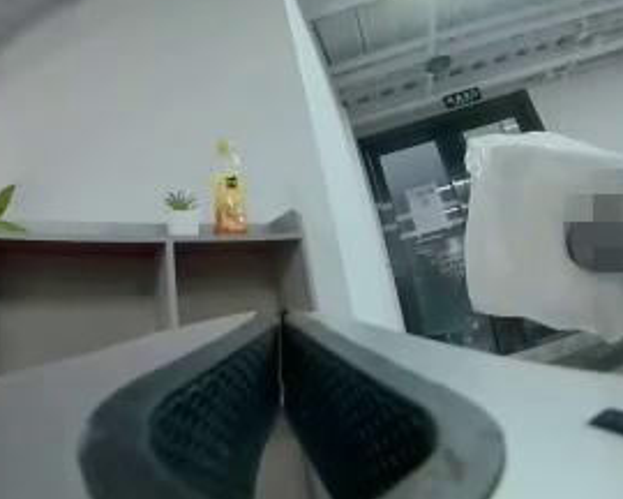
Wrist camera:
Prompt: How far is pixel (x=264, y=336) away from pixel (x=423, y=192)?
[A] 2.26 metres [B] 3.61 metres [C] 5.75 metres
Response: B

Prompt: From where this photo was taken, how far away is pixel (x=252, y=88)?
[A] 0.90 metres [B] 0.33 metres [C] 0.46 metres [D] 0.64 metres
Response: A

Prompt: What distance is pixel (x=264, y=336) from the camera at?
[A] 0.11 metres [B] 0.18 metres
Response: A

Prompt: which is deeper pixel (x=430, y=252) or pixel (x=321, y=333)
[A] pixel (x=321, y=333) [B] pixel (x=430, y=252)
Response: B

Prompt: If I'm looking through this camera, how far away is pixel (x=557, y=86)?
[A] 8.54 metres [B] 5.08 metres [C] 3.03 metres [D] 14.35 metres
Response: C

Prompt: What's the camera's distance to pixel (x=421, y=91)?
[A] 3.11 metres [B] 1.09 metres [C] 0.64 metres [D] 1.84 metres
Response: A

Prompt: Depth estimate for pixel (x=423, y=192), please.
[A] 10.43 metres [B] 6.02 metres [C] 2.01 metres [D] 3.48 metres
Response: D

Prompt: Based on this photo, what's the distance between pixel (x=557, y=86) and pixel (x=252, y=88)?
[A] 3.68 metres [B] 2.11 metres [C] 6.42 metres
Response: A

